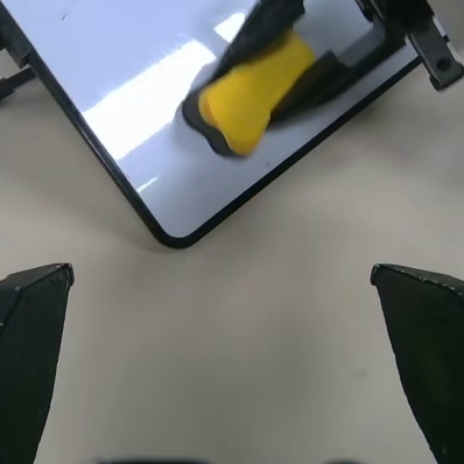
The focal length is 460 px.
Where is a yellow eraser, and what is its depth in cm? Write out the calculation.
Pixel: (237, 104)
Endpoints: (218, 130), (304, 43)
Size in the image = sqrt((304 - 218)^2 + (130 - 43)^2) = 122 px
Real size ≈ 5.3 cm
Distance = focal length * real size / size in the image = 460 * 5.3 / 122 = 20.0 cm
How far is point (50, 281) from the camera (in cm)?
8.7
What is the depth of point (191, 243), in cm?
20.6
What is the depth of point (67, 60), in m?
0.188
